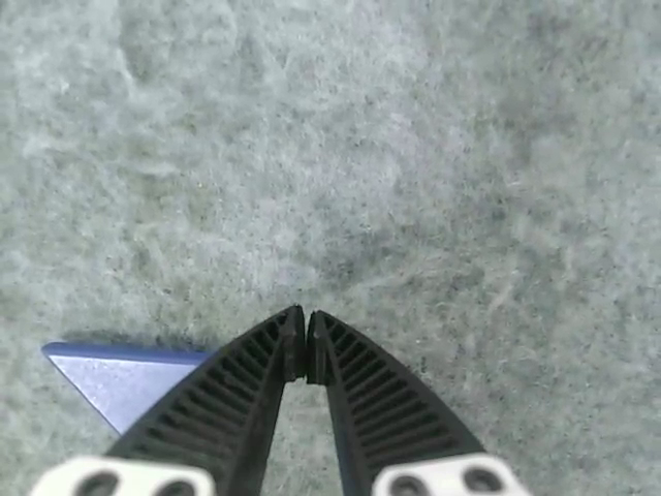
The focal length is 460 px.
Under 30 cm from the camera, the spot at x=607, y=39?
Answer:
Yep.
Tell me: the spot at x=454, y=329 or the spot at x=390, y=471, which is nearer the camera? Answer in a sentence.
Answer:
It's the spot at x=390, y=471.
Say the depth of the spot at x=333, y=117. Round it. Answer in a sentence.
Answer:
The camera is 14 cm from the spot at x=333, y=117.
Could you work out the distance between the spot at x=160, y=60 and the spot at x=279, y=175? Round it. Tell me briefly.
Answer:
About 5 cm, straight-line.
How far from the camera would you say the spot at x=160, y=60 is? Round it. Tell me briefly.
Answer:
14 cm, roughly.
